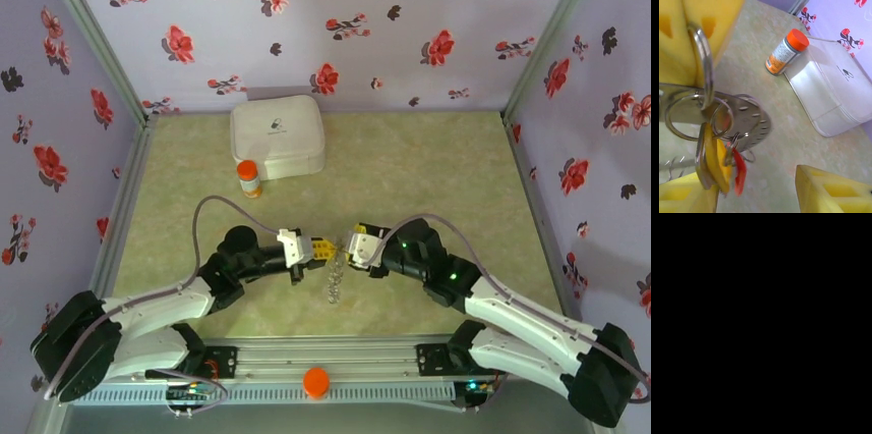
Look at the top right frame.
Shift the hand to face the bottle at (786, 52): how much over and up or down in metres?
right: 0.071 m, then up: 0.019 m
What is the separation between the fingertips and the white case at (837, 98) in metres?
0.337 m
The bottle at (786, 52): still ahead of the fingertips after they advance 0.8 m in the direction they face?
no
